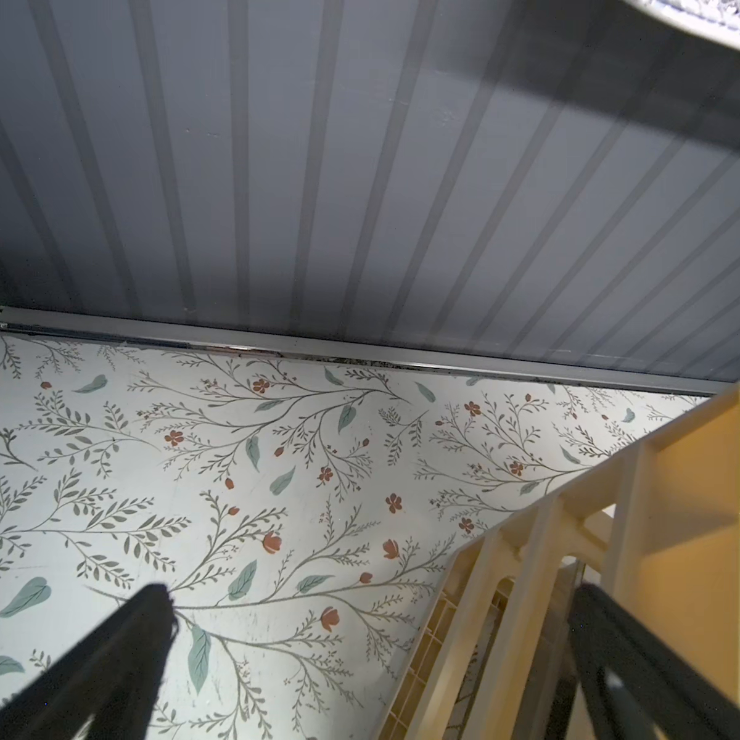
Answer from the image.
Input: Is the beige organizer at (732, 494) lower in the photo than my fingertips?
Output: no
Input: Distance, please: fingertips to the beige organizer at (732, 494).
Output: 0.131 meters
